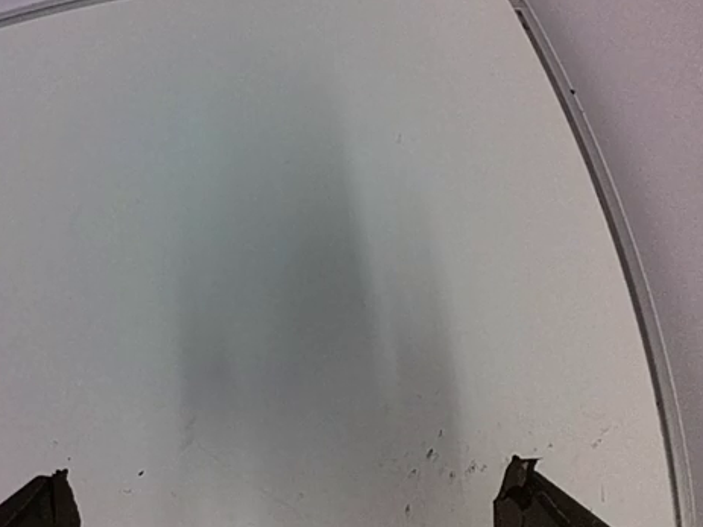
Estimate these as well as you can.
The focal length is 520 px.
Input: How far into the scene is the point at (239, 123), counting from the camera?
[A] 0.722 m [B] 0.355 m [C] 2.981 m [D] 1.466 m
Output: [B]
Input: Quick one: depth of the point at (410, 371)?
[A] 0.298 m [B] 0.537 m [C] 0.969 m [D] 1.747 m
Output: [A]
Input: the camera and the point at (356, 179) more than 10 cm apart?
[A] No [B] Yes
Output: [B]
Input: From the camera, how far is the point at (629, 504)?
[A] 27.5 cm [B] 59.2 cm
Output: [A]
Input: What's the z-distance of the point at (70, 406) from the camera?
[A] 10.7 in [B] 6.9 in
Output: [A]
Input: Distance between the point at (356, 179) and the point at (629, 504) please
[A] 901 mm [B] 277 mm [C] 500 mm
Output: [B]
